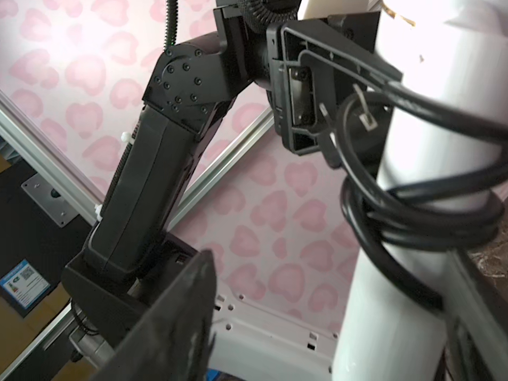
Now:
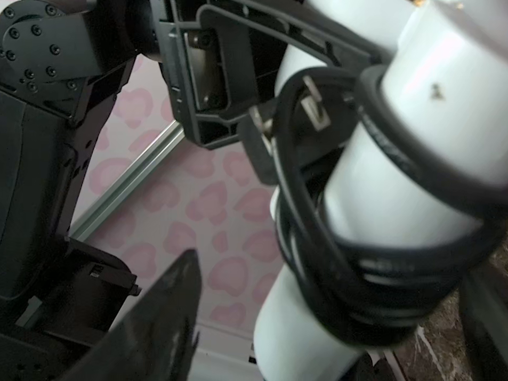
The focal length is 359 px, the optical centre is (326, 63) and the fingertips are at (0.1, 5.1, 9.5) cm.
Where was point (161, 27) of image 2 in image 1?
[273, 64]
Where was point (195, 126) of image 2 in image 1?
[290, 136]
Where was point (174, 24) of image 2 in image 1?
[282, 62]
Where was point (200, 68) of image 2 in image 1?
[297, 94]
